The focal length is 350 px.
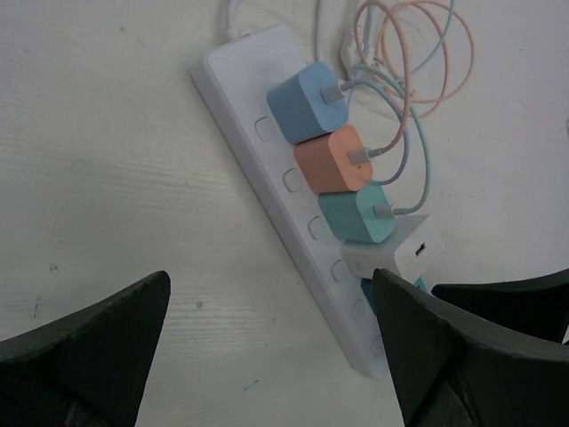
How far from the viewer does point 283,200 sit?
248mm

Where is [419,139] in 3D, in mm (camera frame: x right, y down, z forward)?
(141, -84, 378)

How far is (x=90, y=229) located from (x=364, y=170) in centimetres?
17.6

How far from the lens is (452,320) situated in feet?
0.292

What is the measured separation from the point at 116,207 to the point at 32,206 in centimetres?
4.3

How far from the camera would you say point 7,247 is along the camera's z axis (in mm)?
187

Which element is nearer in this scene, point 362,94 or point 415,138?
point 362,94

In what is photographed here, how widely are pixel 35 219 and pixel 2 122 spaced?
0.178 feet

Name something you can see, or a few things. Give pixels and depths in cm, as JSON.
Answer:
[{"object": "white adapter", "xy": [400, 253], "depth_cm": 23.5}, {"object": "strip", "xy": [258, 98], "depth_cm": 23.7}]

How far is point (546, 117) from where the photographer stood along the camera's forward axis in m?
0.559

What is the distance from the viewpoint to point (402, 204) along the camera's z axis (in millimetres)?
363

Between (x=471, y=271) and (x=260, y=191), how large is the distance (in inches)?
12.73

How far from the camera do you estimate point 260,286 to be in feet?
0.892

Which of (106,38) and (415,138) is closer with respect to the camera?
(106,38)

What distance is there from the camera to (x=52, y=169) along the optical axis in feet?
0.649

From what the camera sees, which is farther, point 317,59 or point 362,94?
point 362,94

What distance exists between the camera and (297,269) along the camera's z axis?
29.1cm

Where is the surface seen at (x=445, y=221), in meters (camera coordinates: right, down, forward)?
(0.183, 0.006, 0.407)
